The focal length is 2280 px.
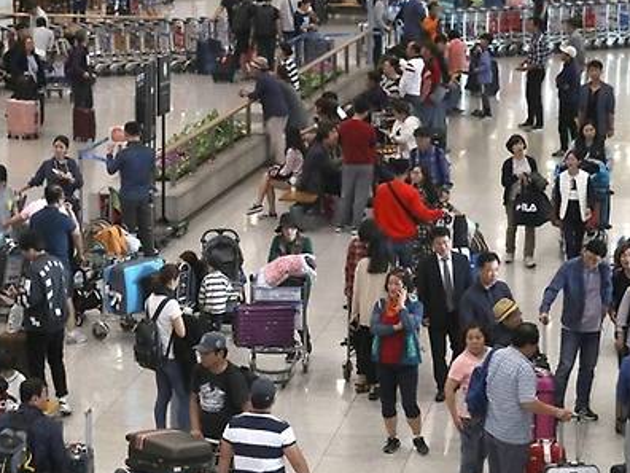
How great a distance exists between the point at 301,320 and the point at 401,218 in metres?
1.78

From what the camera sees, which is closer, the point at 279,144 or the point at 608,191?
the point at 608,191

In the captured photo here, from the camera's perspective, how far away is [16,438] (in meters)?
13.7

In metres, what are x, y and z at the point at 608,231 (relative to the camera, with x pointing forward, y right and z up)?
(24.24, 3.11, 0.05)

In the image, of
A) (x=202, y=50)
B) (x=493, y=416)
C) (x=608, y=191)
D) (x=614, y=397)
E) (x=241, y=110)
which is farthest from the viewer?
(x=202, y=50)

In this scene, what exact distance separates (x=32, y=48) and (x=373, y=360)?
1411cm

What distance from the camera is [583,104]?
25763 millimetres

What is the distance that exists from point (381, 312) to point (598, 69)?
32.1 ft

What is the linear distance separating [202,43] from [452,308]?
18258 millimetres

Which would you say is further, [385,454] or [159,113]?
[159,113]

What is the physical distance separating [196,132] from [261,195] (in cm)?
139

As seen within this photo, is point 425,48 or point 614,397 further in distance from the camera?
point 425,48

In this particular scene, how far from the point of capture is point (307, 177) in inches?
966

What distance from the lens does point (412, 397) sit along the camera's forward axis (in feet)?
54.5

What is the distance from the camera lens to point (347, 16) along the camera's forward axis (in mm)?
41936

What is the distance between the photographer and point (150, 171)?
867 inches

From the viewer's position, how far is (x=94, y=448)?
664 inches

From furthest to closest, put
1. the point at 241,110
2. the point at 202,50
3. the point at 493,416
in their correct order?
1. the point at 202,50
2. the point at 241,110
3. the point at 493,416

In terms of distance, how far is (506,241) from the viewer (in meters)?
23.1

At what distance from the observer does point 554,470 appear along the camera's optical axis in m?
15.0

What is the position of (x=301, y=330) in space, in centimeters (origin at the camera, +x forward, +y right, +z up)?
(1905, -11, -78)

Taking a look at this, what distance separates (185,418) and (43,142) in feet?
46.3

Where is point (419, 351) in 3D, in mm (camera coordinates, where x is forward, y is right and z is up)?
(16626, 758, -833)
